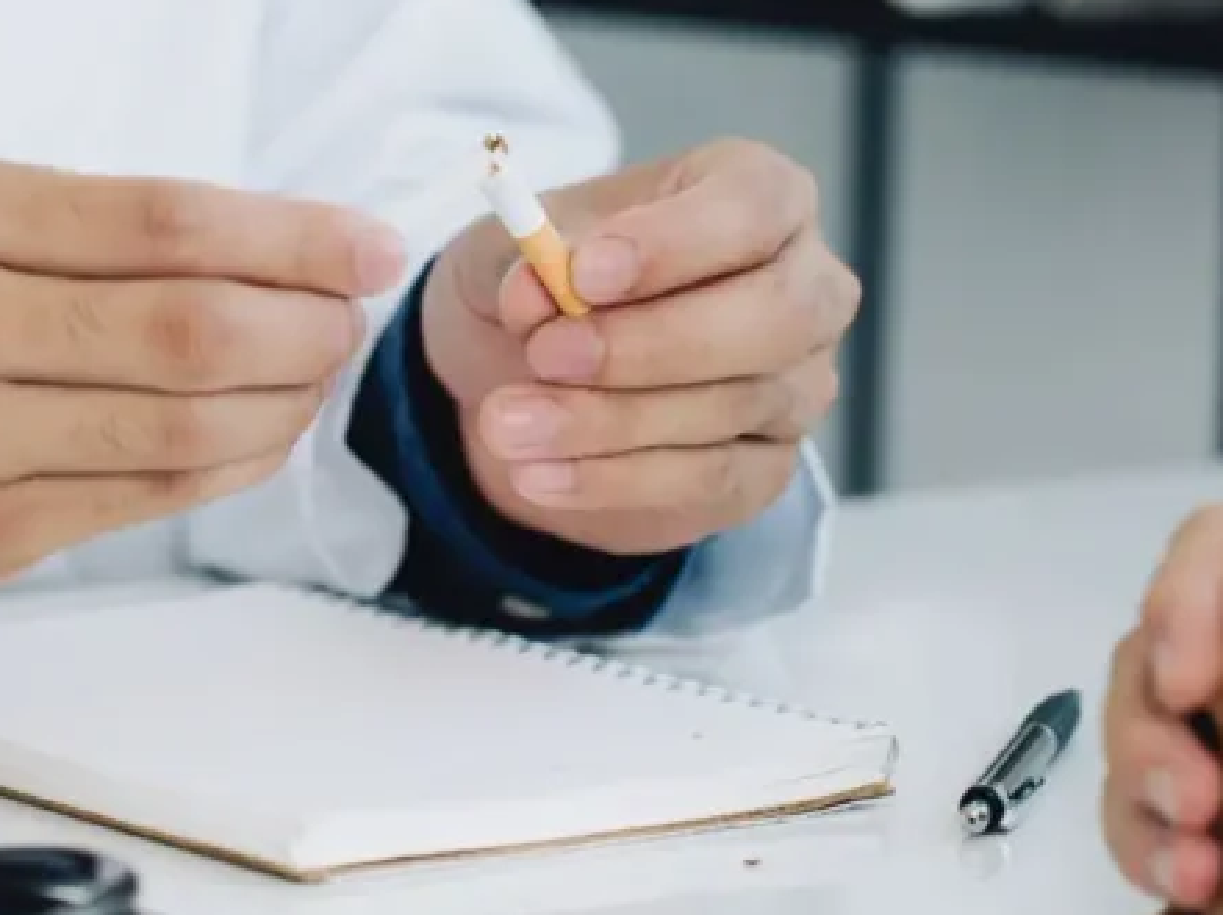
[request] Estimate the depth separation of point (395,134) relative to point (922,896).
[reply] 37.3 cm behind.
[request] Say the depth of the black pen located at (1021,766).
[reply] Around 87.8 cm.
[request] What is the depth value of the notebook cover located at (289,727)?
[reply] 88.2 cm.
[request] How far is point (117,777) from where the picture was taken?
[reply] 84.6 cm.
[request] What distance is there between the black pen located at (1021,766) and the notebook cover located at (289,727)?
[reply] About 14.4 cm, straight-line.
